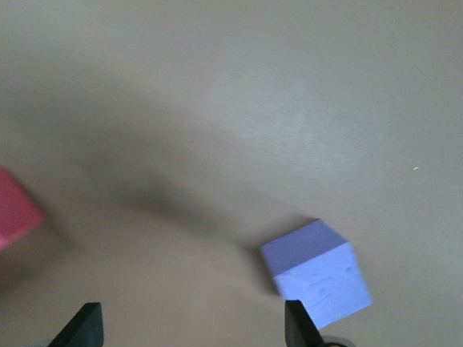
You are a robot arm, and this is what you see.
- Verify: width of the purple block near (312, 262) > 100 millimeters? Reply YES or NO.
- NO
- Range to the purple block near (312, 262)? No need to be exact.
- 225 millimeters
